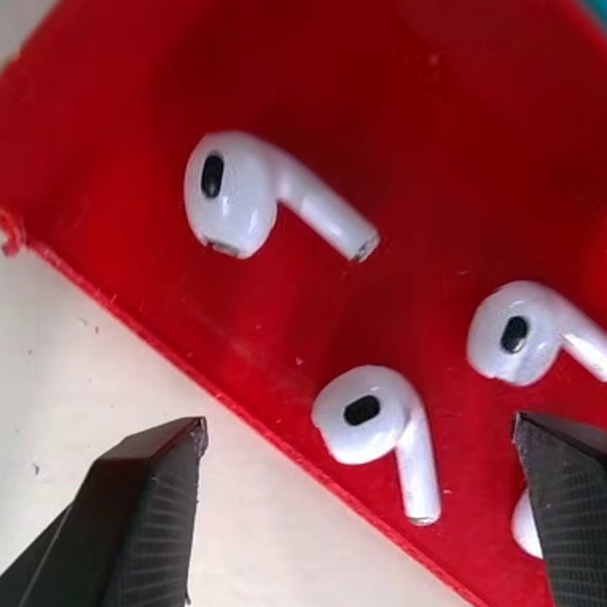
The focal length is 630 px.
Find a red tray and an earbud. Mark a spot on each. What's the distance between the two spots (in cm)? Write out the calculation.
Red tray: pixel (509, 152), depth ≈ 12.4 cm
Earbud: pixel (239, 176), depth ≈ 10.2 cm
Offset across the image ≈ 5.2 cm
Depth offset = 12.4 - 10.2 = 2.2 cm
Straight-line distance = √(offset across the image² + depth offset²) = √(5.2² + 2.2²) = 5.6 cm
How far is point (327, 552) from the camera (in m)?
0.139
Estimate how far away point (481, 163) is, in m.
0.123
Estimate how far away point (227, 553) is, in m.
0.137
